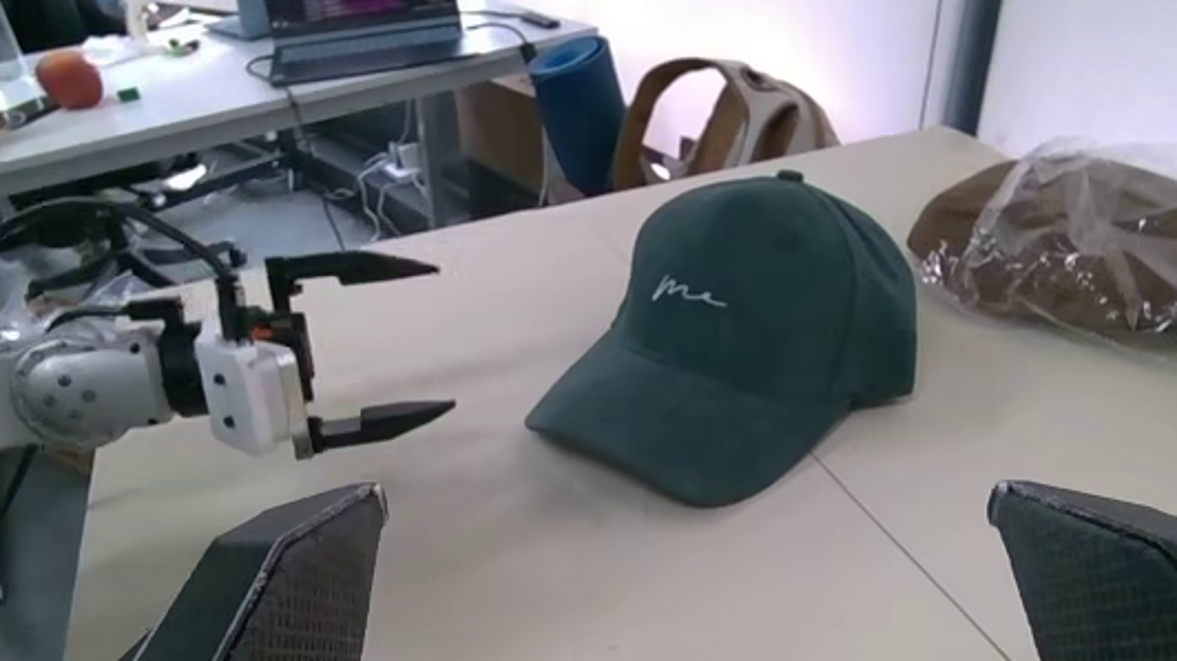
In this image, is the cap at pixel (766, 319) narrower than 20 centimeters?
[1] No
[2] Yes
[2] Yes
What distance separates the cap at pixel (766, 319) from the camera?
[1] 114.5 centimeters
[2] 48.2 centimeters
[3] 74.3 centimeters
[2] 48.2 centimeters
